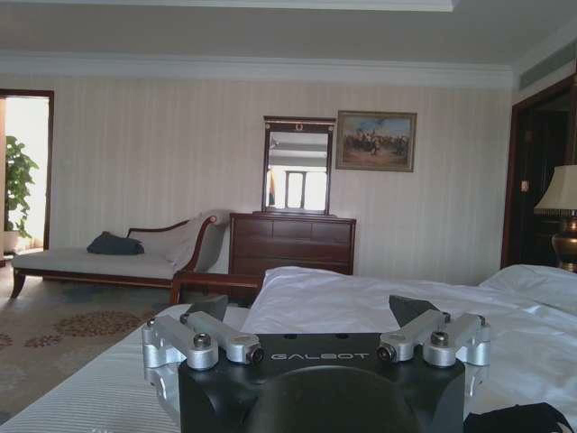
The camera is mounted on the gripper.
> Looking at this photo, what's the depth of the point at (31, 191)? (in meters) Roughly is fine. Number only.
4.4
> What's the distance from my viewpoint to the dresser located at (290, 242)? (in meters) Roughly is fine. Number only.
3.3
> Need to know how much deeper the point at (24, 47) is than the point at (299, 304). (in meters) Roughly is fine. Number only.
2.5
